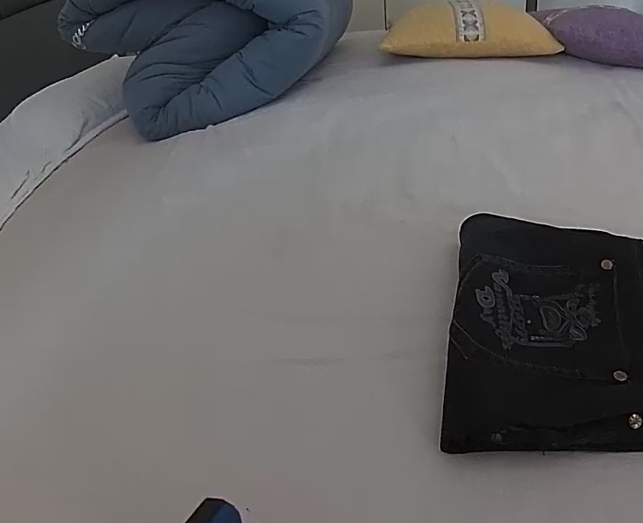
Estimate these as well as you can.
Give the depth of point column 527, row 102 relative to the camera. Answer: Approximately 29.9 inches.
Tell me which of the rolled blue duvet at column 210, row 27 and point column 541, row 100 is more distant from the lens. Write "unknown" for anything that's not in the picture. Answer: The rolled blue duvet at column 210, row 27, it's more distant.
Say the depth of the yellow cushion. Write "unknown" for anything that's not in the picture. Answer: About 40.1 inches from the camera.
